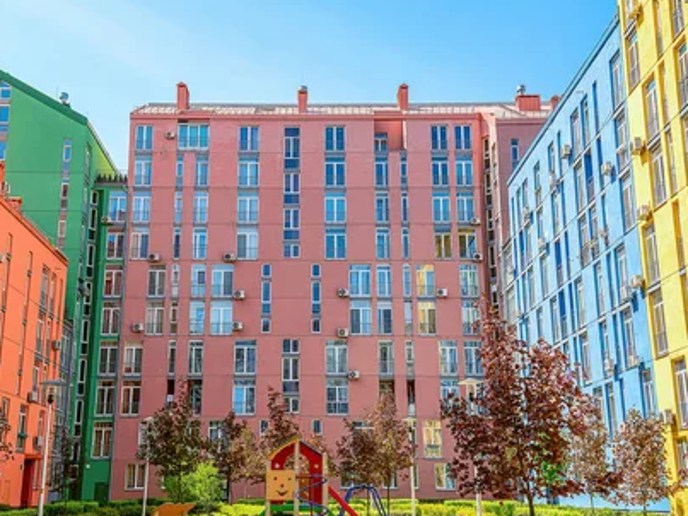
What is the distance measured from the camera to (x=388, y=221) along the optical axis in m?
58.8

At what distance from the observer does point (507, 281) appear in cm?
5622

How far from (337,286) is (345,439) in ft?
56.4

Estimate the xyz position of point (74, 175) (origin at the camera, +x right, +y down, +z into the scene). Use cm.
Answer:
(-1778, -546, 5679)

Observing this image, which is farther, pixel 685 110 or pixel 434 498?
pixel 434 498

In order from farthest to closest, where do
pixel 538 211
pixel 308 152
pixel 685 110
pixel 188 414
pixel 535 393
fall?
pixel 308 152 > pixel 538 211 > pixel 188 414 > pixel 685 110 > pixel 535 393

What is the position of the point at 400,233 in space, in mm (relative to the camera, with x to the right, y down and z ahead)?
(3710, -1647, 58582)

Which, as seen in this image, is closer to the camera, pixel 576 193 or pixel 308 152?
pixel 576 193

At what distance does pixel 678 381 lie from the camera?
1233 inches

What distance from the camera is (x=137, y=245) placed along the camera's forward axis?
57792mm

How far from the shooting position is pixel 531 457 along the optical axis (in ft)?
48.0

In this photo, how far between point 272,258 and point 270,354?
6.31m

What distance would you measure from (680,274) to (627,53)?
9.87 meters

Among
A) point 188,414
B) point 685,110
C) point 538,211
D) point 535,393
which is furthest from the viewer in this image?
point 538,211

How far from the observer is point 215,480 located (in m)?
35.0

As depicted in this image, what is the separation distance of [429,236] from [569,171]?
53.0ft

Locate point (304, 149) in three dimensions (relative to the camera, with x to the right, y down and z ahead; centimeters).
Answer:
(-268, -738, 5960)

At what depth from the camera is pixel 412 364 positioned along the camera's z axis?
56342 mm

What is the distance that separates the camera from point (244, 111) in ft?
204

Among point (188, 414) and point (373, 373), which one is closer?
point (188, 414)

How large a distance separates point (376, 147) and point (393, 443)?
90.7 feet

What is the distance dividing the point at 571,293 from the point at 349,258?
17992 millimetres

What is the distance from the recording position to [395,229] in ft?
192
